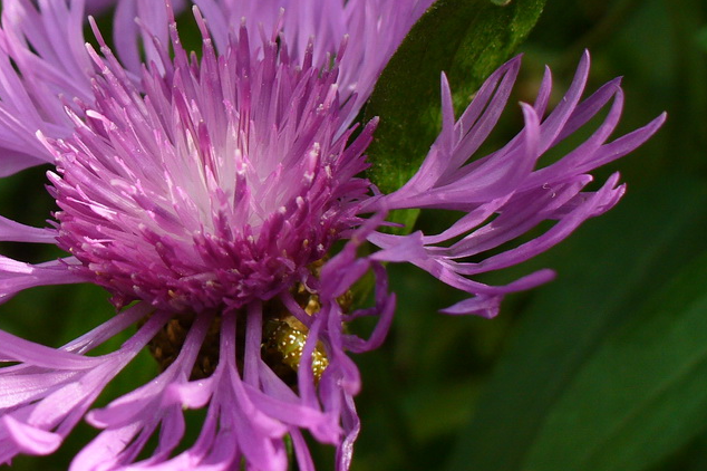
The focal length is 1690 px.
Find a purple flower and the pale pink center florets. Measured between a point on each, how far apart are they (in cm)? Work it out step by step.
Purple flower: at (184, 211), depth ~ 9.3 cm
Pale pink center florets: at (207, 180), depth ~ 9.4 cm
Offset across the image ~ 0.2 cm
Depth offset = 9.4 - 9.3 = 0.1 cm
Distance = sqrt(offset across the image**2 + depth offset**2) = sqrt(0.2**2 + 0.1**2) = 0.2 cm
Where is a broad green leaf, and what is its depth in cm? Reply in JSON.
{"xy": [557, 358], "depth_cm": 11.1}
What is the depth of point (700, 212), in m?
0.115
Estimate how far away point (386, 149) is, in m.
0.089
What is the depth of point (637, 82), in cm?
14.4
